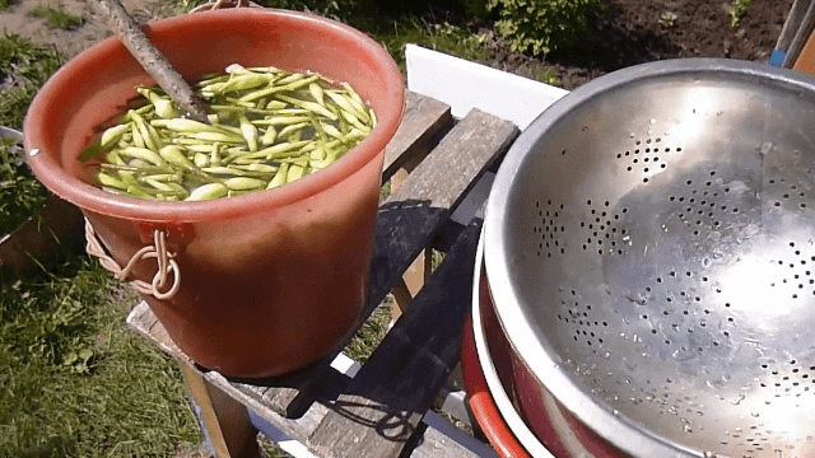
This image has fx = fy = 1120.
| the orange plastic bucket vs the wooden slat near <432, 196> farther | the wooden slat |
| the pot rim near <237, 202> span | 29cm |
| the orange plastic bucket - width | 31cm |
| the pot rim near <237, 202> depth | 82cm |
